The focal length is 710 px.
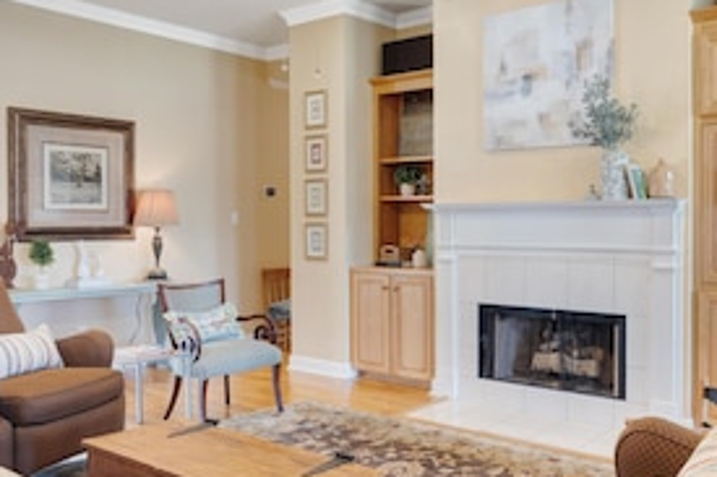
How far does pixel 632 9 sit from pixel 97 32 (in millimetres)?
4093

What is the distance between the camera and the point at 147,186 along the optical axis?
6207 millimetres

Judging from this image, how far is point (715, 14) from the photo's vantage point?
3.73 meters

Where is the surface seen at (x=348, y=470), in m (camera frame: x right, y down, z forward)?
(-0.02, 0.73, 2.30)

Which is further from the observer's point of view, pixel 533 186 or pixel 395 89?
pixel 395 89

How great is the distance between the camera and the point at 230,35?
6.59m

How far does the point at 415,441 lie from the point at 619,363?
1283mm

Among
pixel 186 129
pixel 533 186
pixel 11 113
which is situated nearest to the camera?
pixel 533 186

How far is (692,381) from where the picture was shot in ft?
12.6

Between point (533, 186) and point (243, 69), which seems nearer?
point (533, 186)

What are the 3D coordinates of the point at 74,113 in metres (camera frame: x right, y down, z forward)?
(-2.14, -0.96, 5.75)

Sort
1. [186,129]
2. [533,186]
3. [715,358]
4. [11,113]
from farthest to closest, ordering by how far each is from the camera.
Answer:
[186,129]
[11,113]
[533,186]
[715,358]

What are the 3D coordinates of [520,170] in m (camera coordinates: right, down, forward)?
(1.06, -0.44, 4.52)

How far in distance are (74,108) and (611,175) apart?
4085 millimetres

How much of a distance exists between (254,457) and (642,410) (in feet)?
8.17

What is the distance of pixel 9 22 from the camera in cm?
537

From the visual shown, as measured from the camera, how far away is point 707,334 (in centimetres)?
382

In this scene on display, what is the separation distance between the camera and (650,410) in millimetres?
3916

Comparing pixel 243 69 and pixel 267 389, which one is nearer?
pixel 267 389

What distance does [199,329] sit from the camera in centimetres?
428

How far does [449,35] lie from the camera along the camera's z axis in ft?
15.8

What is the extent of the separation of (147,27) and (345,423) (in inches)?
149

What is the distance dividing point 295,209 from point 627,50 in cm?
294
